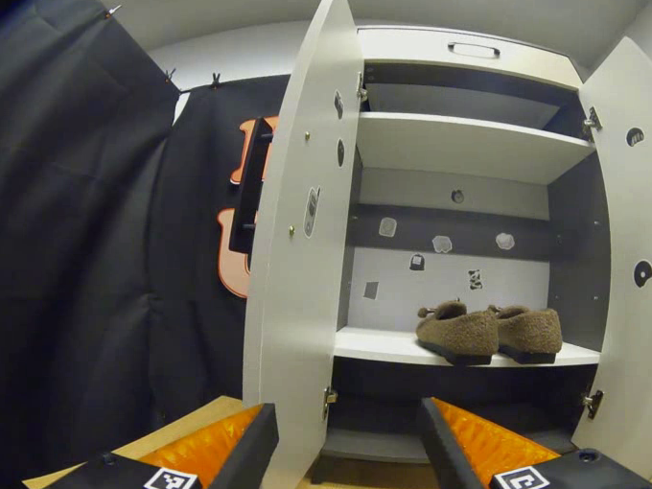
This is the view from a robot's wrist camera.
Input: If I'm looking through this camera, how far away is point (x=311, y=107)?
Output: ~276 mm.
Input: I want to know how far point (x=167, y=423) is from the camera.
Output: ~829 mm.
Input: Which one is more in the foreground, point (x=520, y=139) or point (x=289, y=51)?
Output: Point (x=520, y=139).
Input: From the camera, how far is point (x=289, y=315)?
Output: ~266 mm.
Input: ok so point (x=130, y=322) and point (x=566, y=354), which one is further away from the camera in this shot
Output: Point (x=130, y=322).
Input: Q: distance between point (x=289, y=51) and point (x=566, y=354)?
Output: ~1651 mm.
